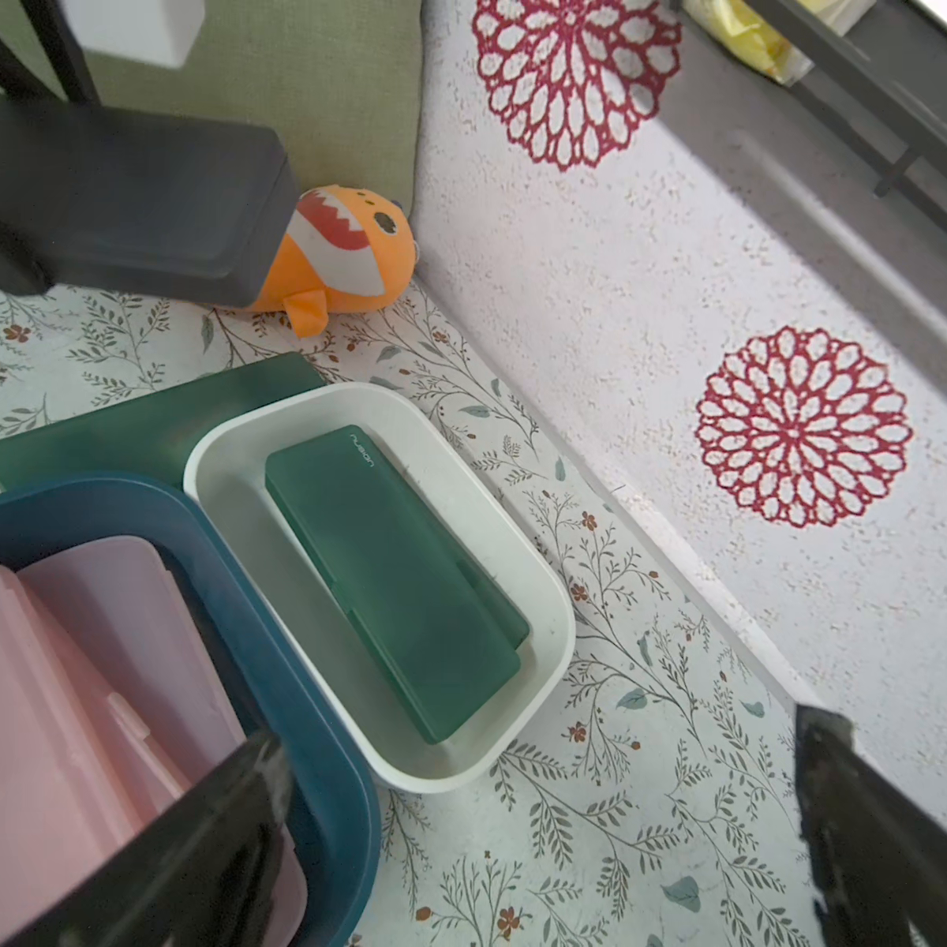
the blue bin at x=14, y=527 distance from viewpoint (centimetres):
26
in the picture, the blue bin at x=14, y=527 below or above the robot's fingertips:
above
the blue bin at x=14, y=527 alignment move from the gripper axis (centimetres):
26 left, then 5 down
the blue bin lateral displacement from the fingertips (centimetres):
26 left
